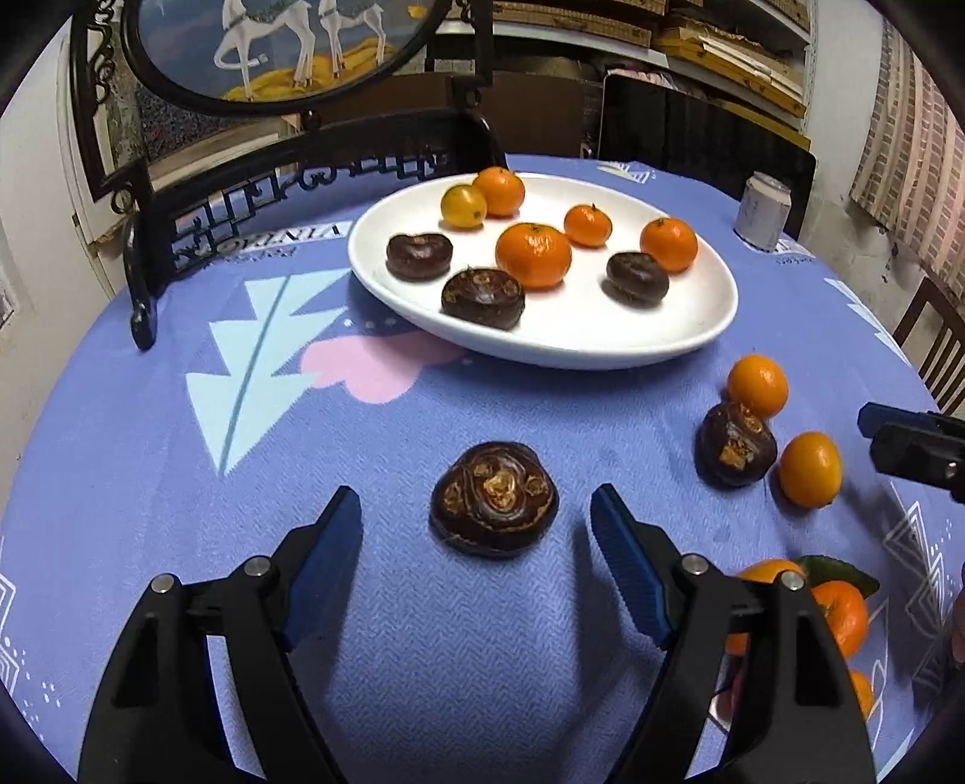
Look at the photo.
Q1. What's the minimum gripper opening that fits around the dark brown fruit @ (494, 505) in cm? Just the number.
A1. 3.8

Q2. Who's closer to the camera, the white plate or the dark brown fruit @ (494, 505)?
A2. dark brown fruit

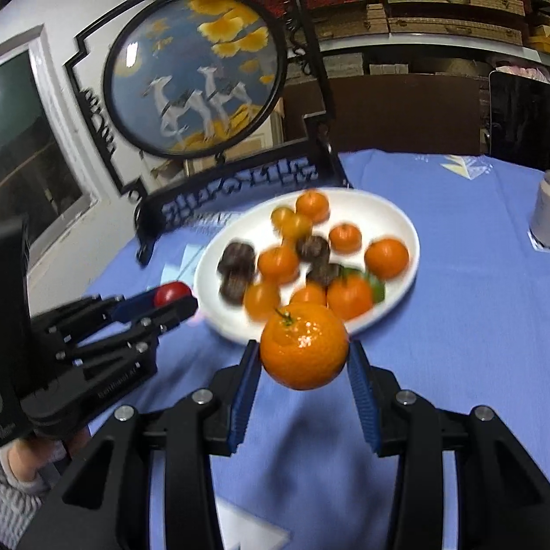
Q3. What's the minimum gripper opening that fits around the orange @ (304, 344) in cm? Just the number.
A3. 3.7

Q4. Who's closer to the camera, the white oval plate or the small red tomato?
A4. small red tomato

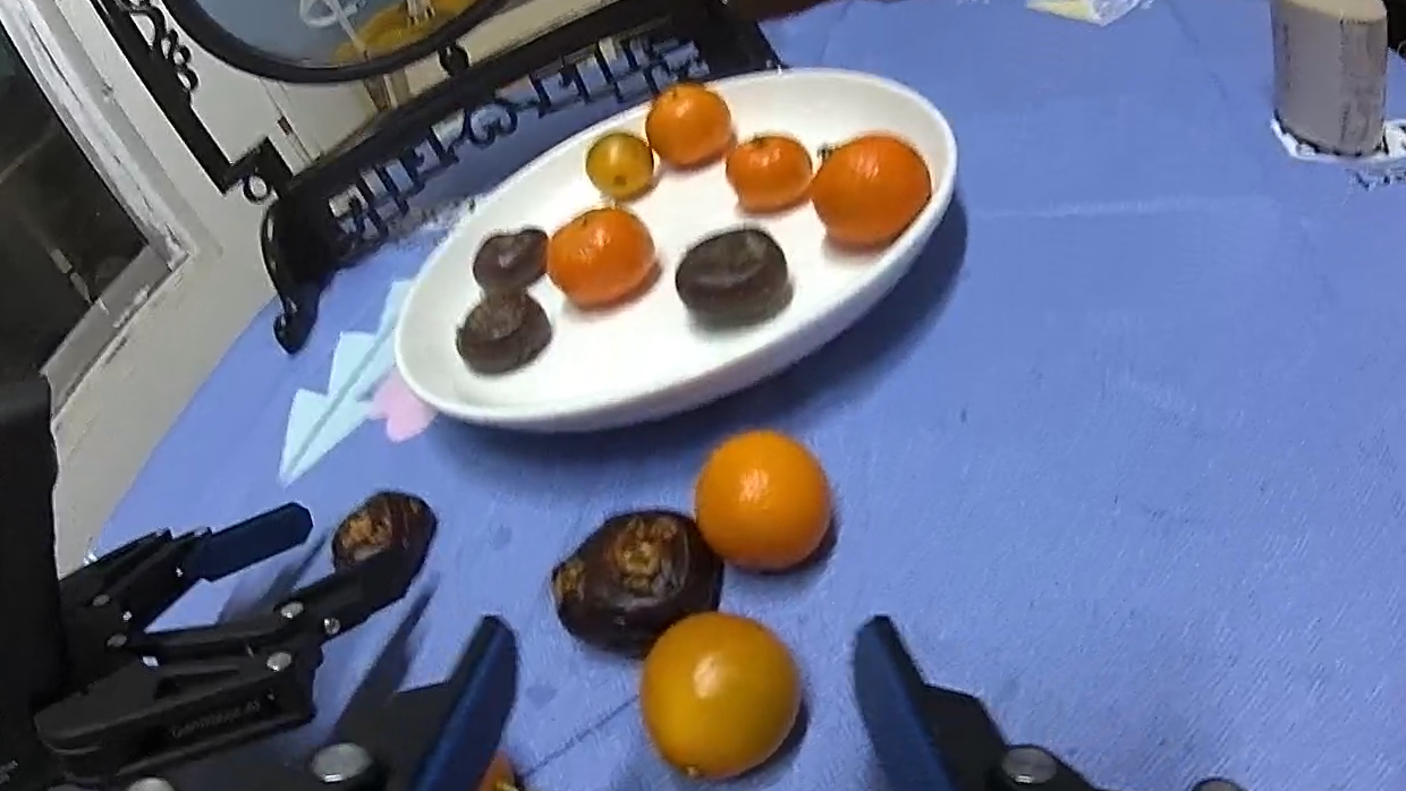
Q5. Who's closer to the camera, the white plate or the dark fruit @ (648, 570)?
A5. dark fruit

